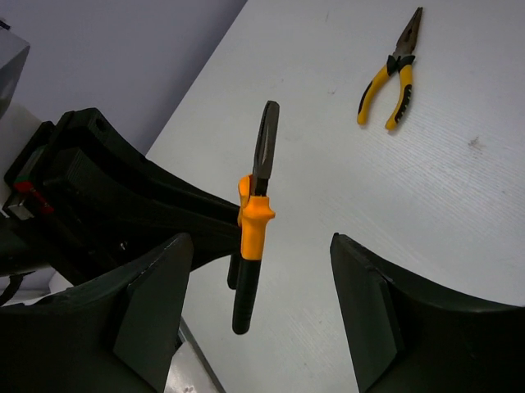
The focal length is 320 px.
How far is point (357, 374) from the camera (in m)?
0.109
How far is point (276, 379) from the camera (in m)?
0.403
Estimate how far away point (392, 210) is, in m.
0.372
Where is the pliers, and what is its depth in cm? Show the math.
Pixel: (256, 213)
Edges: (238, 215), (271, 219)
Size in the image = √((271 - 238)² + (219 - 215)²) = 33 px
Physical size ≈ 1.9 cm
Depth = focal length × physical size / size in the image = 320 × 1.9 / 33 = 18.4 cm
